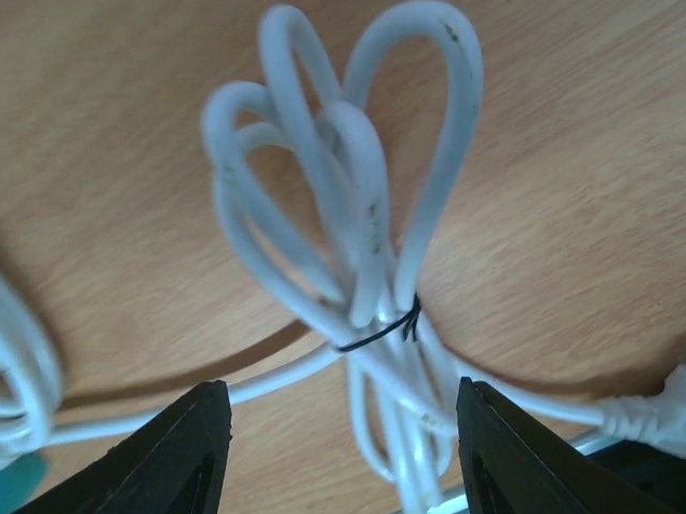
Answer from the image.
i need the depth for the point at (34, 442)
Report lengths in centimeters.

roughly 15.2 cm

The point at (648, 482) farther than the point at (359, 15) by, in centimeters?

roughly 5.4 cm

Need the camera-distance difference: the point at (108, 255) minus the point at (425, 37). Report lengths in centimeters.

roughly 2.6 cm

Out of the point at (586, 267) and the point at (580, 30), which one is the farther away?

the point at (586, 267)

